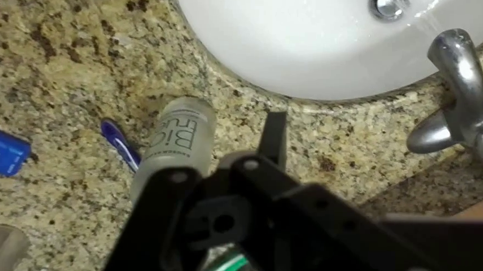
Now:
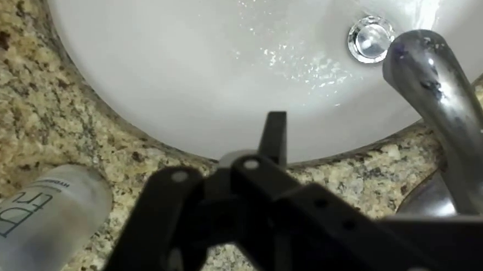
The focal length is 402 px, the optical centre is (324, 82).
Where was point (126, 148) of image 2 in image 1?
[229, 86]
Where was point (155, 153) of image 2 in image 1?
[249, 90]
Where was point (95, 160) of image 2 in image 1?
[205, 94]
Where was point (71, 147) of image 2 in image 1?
[188, 84]
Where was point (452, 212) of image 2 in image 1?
[448, 137]
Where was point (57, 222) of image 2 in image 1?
[204, 139]
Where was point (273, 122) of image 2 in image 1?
on the gripper
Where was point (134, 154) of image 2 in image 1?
[234, 91]
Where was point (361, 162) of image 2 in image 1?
[391, 102]
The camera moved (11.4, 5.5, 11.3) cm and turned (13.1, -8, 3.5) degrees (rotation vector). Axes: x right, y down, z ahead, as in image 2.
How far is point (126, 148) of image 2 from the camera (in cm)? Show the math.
Same point in image 1: (229, 86)
Lens distortion: small
Without the rotation = (229, 86) rotated by (-13.1, 8, -3.5) degrees = (288, 183)
Parallax in x = 288 − 126 = 162 px
Pixels from centre = 288 − 324 = -36 px
Depth = (focal length × move right − pixels from centre × move ahead) ÷ parallax = (402 × 11.4 − (-36) × 11.3) ÷ 162 = (4582.8 − (-406.8)) ÷ 162 = 4989.6 ÷ 162 = 30.8 cm
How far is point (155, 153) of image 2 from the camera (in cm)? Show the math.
Same point in image 1: (249, 90)
Lens distortion: small
Without the rotation = (249, 90) rotated by (-13.1, 8, -3.5) degrees = (308, 186)
Parallax in x = 308 − 155 = 153 px
Pixels from centre = 308 − 324 = -16 px
Depth = (focal length × move right − pixels from centre × move ahead) ÷ parallax = (402 × 11.4 − (-16) × 11.3) ÷ 153 = (4582.8 − (-180.8)) ÷ 153 = 4763.6 ÷ 153 = 31.1 cm
